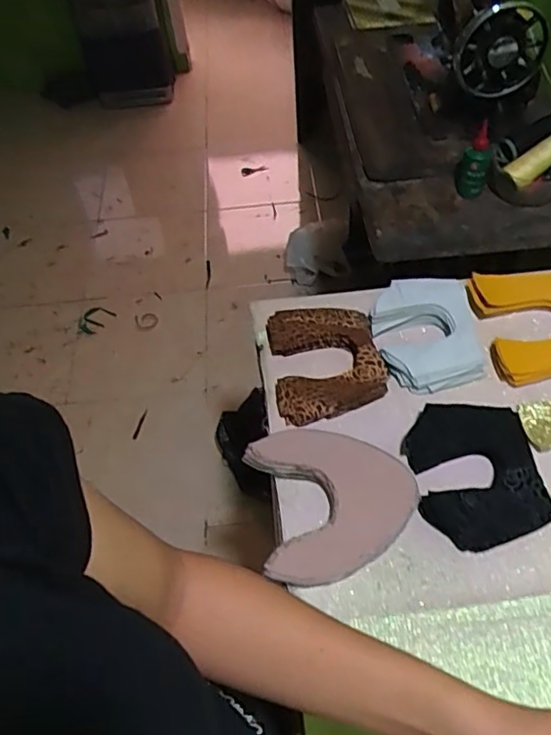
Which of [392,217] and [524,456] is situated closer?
[524,456]

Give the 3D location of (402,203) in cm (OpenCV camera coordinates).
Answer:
(21.0, -27.2, 96.6)

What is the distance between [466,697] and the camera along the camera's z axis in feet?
1.080

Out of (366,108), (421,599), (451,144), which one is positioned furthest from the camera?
(366,108)

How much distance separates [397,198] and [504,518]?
1.894ft

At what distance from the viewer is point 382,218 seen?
3.104 feet

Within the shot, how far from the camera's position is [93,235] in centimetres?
224.3

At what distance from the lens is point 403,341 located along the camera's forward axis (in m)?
0.774

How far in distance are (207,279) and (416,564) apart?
5.429 ft

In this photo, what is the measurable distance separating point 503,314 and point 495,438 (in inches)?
8.02

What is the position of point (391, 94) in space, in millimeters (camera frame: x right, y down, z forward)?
(229, -539, 1154)

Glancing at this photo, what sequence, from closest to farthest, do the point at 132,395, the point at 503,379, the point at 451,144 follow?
the point at 503,379 < the point at 451,144 < the point at 132,395

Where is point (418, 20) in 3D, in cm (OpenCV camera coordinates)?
(32.0, -77.6, 130.5)

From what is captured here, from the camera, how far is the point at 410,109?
112.4cm

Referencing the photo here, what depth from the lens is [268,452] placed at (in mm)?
659

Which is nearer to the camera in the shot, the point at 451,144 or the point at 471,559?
the point at 471,559

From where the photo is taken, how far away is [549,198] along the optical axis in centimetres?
93.7

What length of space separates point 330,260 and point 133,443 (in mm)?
837

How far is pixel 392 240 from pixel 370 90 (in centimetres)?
45.2

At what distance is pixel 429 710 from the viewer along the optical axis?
33.1 centimetres

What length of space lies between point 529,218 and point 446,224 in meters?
0.131

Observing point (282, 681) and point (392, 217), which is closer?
point (282, 681)

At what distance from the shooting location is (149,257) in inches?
84.46
